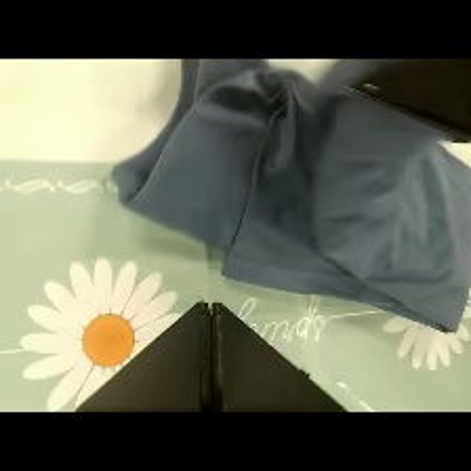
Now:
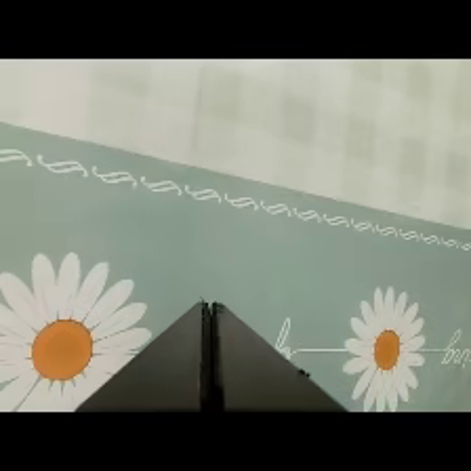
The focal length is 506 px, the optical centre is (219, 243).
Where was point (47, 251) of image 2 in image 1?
[80, 258]
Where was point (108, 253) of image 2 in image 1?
[133, 252]
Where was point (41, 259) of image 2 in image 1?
[76, 266]
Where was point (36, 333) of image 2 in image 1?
[83, 329]
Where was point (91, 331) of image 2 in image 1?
[130, 321]
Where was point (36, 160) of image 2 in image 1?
[55, 185]
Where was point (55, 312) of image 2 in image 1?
[96, 309]
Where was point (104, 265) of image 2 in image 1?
[131, 264]
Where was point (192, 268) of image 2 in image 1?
[213, 253]
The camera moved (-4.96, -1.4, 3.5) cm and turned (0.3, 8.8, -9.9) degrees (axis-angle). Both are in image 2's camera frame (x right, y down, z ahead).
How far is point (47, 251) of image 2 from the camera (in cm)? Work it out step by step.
Same point in image 1: (80, 258)
Lens distortion: small
Without the rotation = (80, 258) rotated by (-0.3, -8.8, 9.9) degrees = (-8, 229)
Parallax in x = -8 − 47 = -55 px
Pixels from centre = -8 − 219 = -227 px
Depth = (focal length × move right − pixels from centre × move ahead) ÷ parallax = (506 × (-4.96) − (-227) × 3.5) ÷ (-55) = (-2509.76 − (-794.5)) ÷ (-55) = -1715.26 ÷ (-55) = 31.2 cm
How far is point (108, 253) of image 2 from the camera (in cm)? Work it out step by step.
Same point in image 1: (133, 252)
Lens distortion: small
Without the rotation = (133, 252) rotated by (-0.3, -8.8, 9.9) degrees = (50, 233)
Parallax in x = 50 − 108 = -58 px
Pixels from centre = 50 − 219 = -169 px
Depth = (focal length × move right − pixels from centre × move ahead) ÷ parallax = (506 × (-4.96) − (-169) × 3.5) ÷ (-58) = (-2509.76 − (-591.5)) ÷ (-58) = -1918.26 ÷ (-58) = 33.1 cm
